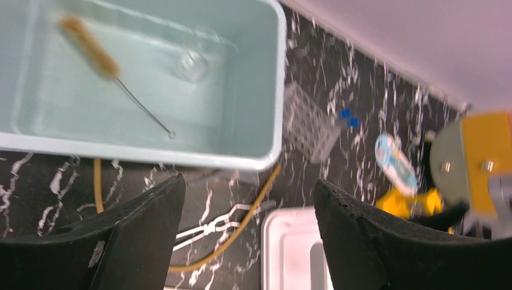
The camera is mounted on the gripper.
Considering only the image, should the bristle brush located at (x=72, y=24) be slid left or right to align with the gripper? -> right
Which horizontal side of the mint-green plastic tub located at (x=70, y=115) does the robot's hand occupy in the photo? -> right
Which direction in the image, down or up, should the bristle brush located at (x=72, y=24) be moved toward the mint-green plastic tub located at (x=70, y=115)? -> down
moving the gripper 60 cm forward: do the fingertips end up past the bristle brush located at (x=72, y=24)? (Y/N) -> Y
